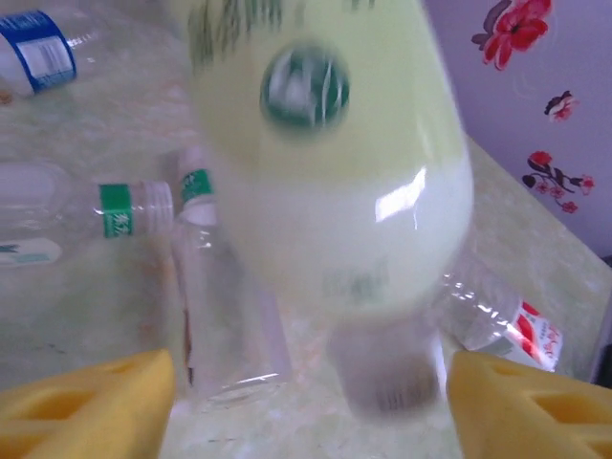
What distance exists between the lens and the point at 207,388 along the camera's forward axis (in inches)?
8.15

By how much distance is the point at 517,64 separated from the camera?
0.581m

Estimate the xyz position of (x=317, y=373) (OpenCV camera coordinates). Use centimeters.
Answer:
(0.9, 11.3, 29.4)

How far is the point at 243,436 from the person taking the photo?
0.250 m

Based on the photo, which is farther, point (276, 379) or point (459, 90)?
point (459, 90)

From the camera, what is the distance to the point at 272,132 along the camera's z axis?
0.076 m

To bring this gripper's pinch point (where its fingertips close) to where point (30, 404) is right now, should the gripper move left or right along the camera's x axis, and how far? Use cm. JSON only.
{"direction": "left", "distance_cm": 5.1}

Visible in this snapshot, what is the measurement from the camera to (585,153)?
0.570 m

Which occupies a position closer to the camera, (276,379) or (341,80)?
(341,80)

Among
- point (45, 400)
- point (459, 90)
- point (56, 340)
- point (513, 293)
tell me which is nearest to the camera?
point (45, 400)

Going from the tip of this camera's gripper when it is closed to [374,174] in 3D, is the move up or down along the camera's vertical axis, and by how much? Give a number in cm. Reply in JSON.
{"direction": "up", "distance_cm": 4.1}

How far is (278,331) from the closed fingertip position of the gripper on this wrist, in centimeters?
15.0

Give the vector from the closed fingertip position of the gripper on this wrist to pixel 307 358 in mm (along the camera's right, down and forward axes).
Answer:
(0, 72, 202)

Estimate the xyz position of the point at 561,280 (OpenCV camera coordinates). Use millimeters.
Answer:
(334, 67, 486)

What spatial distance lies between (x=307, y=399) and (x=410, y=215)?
0.786 ft

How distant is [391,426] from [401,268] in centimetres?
25.9

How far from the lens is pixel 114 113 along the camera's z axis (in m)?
0.357

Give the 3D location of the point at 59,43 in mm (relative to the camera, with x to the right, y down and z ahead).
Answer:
(-204, -154, 309)

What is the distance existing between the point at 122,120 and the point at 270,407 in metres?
0.290

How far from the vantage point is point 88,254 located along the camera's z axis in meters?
0.277

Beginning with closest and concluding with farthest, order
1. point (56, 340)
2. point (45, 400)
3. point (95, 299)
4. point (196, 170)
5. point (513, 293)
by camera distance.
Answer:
point (45, 400), point (56, 340), point (95, 299), point (196, 170), point (513, 293)

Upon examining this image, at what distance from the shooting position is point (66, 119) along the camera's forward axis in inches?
13.10

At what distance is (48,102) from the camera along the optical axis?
335 millimetres

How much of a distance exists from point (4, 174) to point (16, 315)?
90 mm

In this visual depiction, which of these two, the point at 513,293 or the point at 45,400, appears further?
the point at 513,293

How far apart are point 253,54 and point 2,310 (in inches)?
10.28

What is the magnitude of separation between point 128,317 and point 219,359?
0.090 metres
